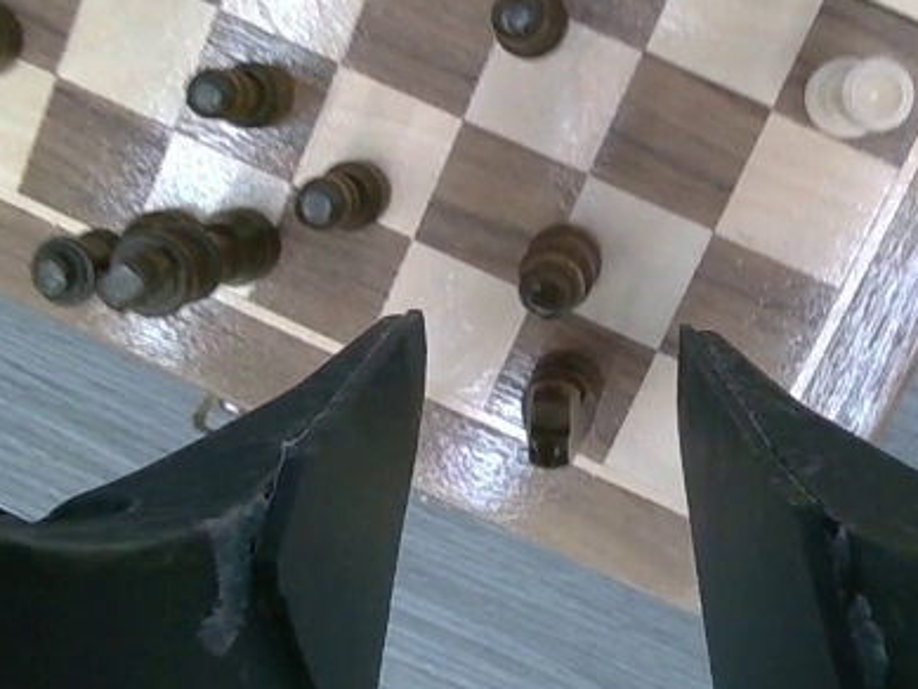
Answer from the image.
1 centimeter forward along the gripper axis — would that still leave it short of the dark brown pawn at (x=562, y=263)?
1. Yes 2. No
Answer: 1
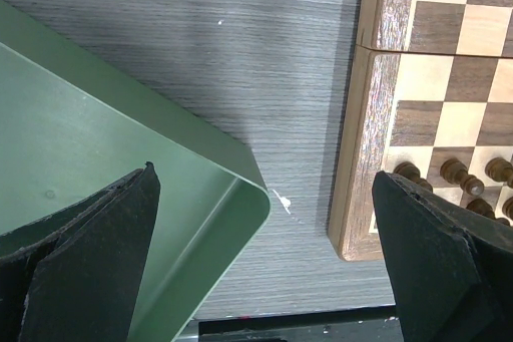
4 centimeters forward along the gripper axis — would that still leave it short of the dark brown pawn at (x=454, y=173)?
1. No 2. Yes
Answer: 2
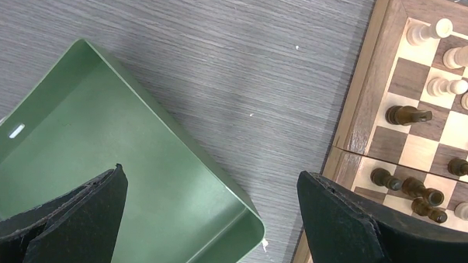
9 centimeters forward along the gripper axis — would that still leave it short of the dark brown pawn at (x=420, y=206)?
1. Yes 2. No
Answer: 2
